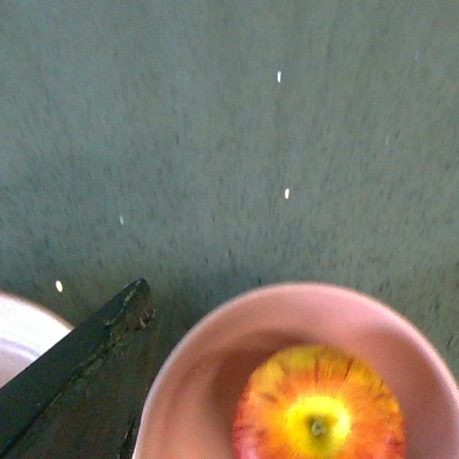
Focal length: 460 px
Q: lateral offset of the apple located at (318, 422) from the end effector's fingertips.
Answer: left 0.1cm
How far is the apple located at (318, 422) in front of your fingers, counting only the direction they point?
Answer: around 2.5cm
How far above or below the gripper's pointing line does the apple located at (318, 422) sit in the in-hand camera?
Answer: down 8.9cm
